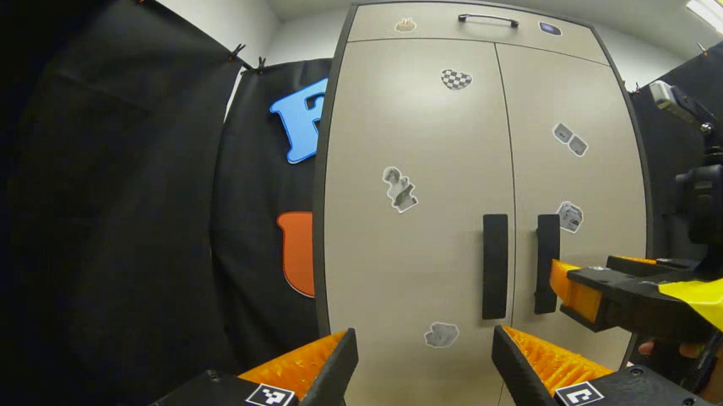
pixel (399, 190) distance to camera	32.4 centimeters
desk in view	No
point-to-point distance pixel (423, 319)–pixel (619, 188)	35.6 centimeters
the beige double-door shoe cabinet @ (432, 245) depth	31.0 centimeters
